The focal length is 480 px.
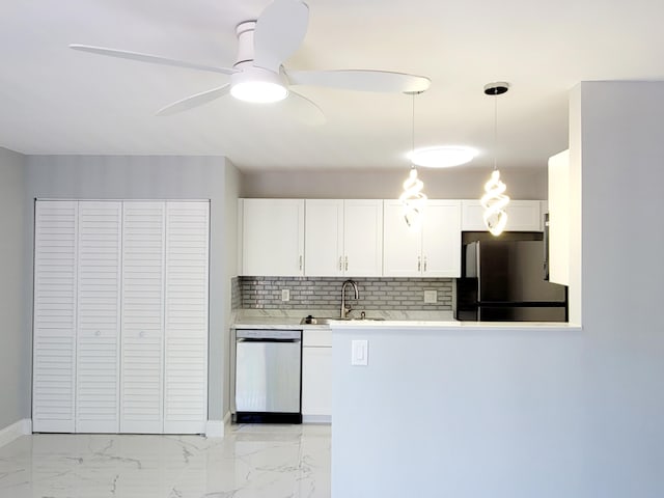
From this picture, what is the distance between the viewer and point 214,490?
3043mm

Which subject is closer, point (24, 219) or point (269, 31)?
point (269, 31)

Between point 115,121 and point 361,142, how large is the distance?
172 cm

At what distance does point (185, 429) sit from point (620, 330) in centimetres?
333

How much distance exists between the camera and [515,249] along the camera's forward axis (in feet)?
12.5

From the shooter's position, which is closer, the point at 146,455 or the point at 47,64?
the point at 47,64

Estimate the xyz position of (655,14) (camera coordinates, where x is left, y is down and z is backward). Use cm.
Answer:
(-116, -84, -170)

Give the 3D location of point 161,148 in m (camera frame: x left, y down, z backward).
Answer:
(1.37, -0.80, -3.82)

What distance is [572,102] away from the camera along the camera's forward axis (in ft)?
7.98

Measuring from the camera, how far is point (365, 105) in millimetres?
2721

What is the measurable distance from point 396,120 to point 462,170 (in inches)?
78.9

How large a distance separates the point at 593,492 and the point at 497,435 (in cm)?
53

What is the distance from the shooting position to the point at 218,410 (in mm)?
4016

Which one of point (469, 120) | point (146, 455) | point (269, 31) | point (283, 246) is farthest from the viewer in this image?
point (283, 246)

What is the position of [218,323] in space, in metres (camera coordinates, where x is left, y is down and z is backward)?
(0.96, 0.63, -4.04)

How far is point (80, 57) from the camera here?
2098 millimetres

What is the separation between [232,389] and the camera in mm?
4371

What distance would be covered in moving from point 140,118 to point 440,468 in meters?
2.66

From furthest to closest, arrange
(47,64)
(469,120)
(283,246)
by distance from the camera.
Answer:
1. (283,246)
2. (469,120)
3. (47,64)

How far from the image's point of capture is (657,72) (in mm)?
2219

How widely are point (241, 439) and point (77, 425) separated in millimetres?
1385

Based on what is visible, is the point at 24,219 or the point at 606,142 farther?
the point at 24,219

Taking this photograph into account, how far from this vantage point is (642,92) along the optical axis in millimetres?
2342
